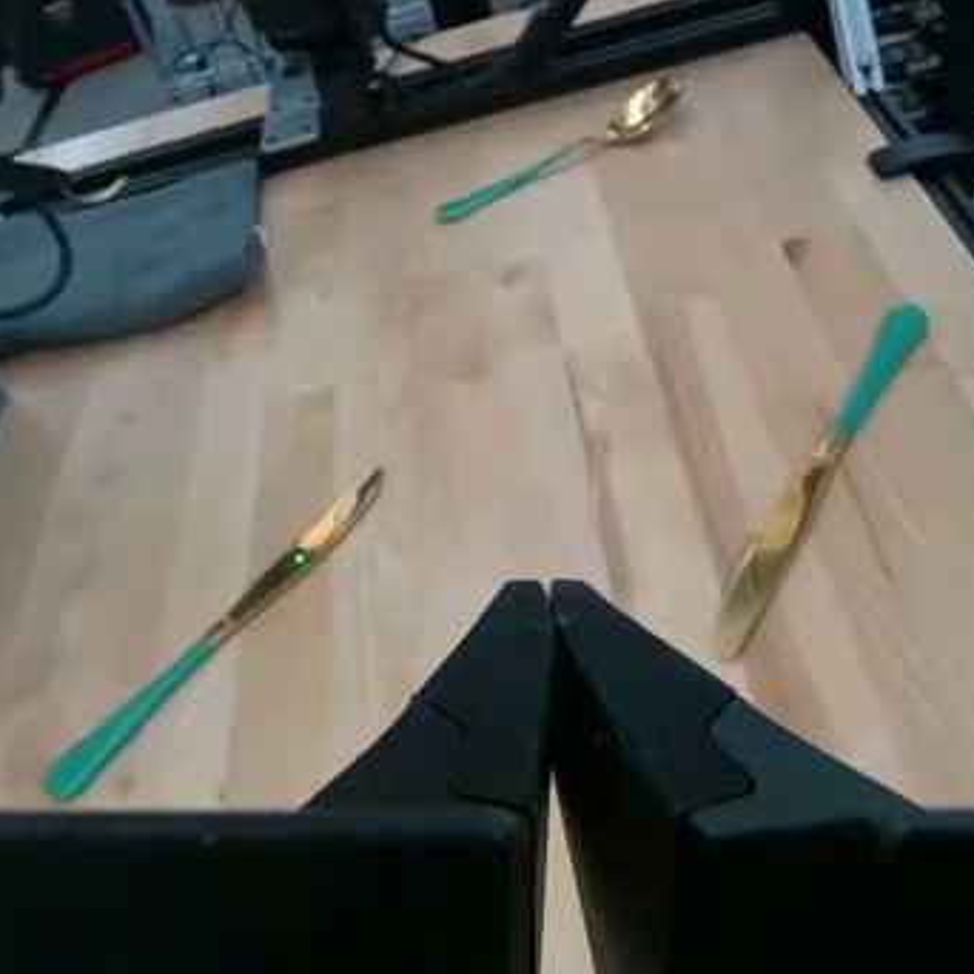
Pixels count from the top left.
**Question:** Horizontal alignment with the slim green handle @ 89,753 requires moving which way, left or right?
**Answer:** left

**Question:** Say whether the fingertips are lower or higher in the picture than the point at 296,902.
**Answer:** higher

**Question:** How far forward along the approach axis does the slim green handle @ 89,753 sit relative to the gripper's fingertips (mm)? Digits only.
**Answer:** 273

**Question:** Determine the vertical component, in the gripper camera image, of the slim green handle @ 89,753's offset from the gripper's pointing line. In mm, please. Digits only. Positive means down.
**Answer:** +222

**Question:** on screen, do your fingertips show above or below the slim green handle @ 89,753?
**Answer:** above

